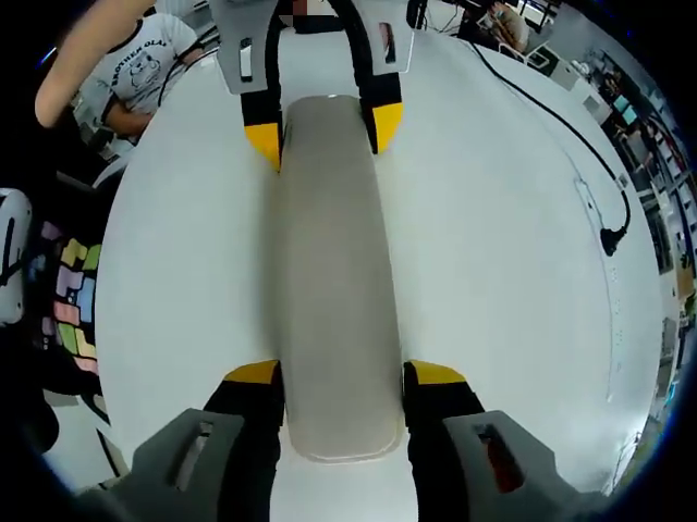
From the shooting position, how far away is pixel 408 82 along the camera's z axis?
20.2 centimetres

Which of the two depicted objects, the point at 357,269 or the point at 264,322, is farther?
the point at 264,322

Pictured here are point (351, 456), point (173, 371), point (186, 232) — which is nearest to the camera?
point (351, 456)

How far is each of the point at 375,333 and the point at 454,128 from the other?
201mm

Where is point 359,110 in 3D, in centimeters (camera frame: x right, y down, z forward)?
(1.0, -10.9, 14.1)

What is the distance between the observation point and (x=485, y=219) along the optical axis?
0.149m

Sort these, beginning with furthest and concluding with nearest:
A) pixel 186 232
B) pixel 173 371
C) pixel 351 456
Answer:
pixel 186 232
pixel 173 371
pixel 351 456

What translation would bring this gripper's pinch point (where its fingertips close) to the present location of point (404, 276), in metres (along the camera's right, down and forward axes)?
(0.024, -0.045, 0.008)

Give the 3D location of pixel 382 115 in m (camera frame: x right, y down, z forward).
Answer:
(0.024, -0.093, 0.126)

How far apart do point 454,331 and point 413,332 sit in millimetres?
28

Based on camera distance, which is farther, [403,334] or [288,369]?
[403,334]

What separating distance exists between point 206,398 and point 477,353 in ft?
0.589

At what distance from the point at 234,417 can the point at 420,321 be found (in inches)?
4.31

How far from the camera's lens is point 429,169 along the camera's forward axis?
160mm

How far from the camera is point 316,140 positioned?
0.127m

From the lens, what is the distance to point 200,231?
14.4cm

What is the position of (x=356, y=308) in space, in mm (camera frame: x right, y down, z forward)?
(5, 21, 98)

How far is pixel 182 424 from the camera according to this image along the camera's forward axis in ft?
0.145

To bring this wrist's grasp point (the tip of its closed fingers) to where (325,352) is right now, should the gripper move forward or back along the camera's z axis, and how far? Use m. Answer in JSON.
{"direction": "back", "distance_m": 0.036}

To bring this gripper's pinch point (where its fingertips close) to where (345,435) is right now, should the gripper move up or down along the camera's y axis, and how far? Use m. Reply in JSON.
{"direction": "down", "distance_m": 0.021}

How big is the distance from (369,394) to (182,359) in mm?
126

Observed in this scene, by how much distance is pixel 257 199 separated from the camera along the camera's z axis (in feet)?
0.495

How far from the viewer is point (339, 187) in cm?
11.6

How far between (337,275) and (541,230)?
187 mm

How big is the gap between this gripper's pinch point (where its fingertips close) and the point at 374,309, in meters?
0.044

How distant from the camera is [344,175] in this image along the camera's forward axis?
11.9 cm

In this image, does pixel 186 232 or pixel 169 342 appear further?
pixel 186 232
